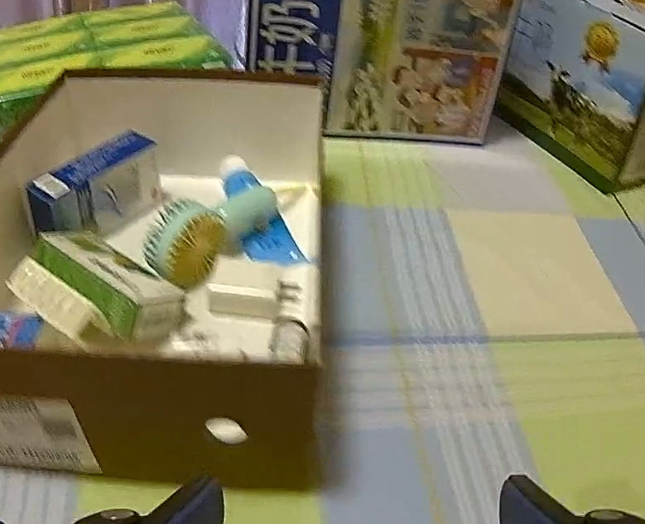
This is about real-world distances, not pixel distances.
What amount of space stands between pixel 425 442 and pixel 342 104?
1.342ft

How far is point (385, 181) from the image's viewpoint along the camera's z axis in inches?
25.13

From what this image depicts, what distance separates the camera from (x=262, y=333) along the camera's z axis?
45.7cm

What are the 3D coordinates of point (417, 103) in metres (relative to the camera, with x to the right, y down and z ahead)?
(0.105, -0.181, 0.679)

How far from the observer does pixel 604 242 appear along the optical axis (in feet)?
1.963

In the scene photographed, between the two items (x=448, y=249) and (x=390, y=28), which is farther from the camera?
(x=390, y=28)

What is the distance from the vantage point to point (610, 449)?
396mm

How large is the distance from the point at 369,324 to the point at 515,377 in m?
0.119

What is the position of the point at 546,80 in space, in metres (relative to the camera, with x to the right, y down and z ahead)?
(0.269, -0.229, 0.705)

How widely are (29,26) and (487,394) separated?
27.11 inches

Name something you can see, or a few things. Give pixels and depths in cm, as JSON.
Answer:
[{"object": "round brush", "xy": [187, 239], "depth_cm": 45.7}, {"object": "checked tablecloth", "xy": [542, 305], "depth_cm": 51.2}, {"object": "brown box", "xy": [113, 412], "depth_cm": 30.3}]

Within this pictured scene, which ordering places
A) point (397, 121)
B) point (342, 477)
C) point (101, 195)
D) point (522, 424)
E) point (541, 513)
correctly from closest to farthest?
1. point (541, 513)
2. point (342, 477)
3. point (522, 424)
4. point (101, 195)
5. point (397, 121)

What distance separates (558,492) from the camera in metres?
0.365

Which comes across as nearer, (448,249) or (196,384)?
(196,384)

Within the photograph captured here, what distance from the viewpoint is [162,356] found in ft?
0.912

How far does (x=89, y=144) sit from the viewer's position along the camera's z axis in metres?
0.584

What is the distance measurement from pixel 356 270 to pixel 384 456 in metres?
0.185

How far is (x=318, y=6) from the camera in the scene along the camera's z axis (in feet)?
1.943
